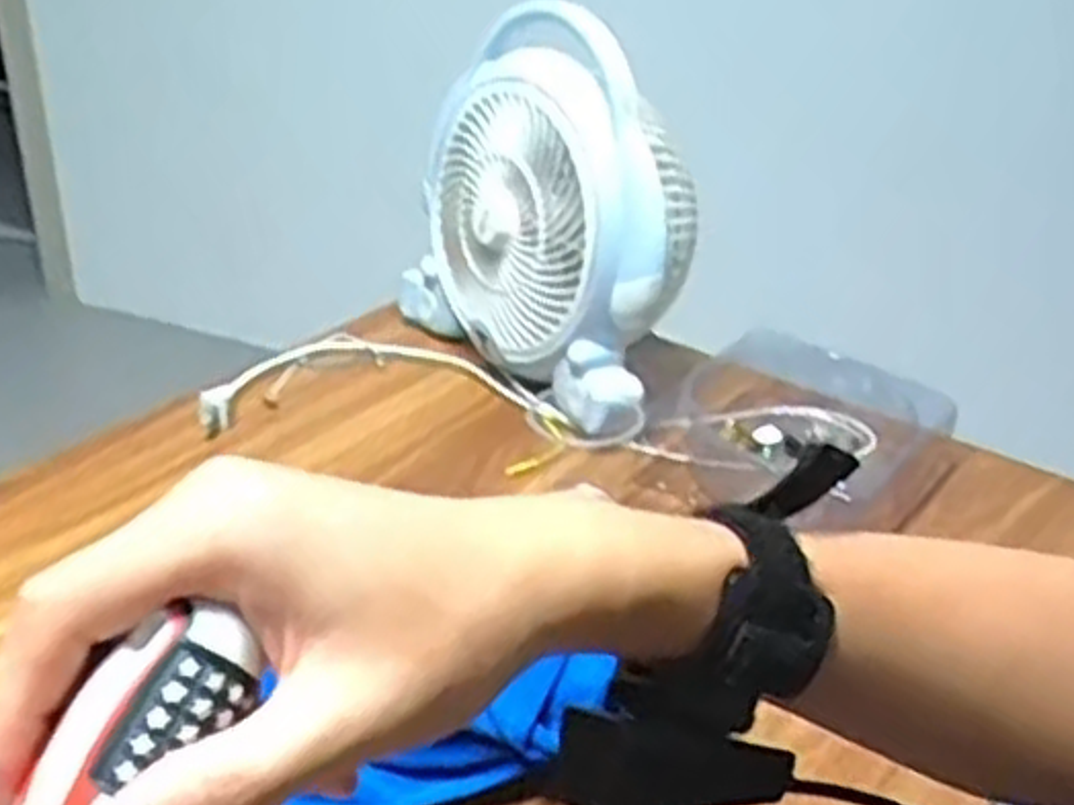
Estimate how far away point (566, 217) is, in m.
0.828
